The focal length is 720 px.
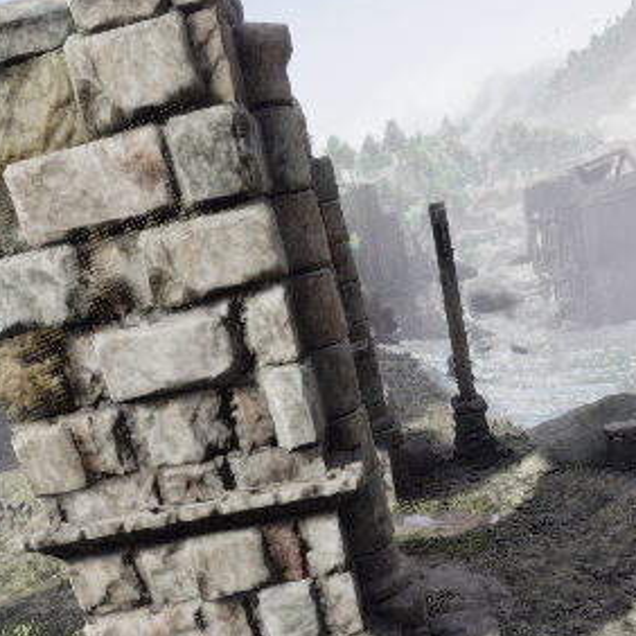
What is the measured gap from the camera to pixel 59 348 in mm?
5731

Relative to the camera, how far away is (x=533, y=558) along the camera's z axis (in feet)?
30.1

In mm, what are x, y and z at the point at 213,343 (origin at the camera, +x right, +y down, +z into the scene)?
(-809, 233, 5637)

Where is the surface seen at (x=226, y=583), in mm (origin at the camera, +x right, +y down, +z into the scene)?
(-795, 2282, 5893)

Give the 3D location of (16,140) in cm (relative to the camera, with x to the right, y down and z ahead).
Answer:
(-217, -120, 560)

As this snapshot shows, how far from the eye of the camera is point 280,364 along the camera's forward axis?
18.7ft

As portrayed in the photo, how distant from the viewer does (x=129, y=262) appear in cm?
569

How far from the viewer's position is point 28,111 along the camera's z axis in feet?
18.3

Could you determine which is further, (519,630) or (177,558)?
(519,630)

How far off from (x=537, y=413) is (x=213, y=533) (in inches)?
665

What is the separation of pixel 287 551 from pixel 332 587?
20.3 inches

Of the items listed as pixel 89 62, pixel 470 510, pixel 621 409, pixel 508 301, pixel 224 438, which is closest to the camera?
pixel 89 62

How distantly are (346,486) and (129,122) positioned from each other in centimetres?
307

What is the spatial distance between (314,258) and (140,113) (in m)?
1.71

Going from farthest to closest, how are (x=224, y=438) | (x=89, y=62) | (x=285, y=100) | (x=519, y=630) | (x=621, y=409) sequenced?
(x=621, y=409) > (x=519, y=630) > (x=285, y=100) > (x=224, y=438) > (x=89, y=62)

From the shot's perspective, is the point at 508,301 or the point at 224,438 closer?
the point at 224,438

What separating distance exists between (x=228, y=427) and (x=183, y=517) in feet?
2.72

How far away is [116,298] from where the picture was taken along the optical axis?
18.8 ft

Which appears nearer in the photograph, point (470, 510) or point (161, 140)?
point (161, 140)

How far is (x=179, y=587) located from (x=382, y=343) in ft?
126

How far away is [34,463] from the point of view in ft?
19.4

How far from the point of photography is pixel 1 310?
5694 mm

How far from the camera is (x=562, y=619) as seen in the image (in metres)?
7.68
